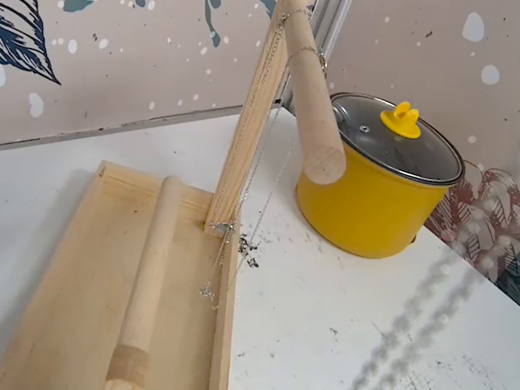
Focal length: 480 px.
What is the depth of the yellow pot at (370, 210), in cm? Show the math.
Physical size ≈ 16.8 cm
Edge pixels: (322, 235), (416, 111)
Size in the image = √((416 - 322)² + (235 - 111)²) = 156 px
Distance = focal length · physical size / size in the image = 480 · 16.8 / 156 = 51.7 cm
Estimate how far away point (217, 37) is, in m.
0.683
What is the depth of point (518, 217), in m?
0.633
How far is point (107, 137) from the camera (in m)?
0.585
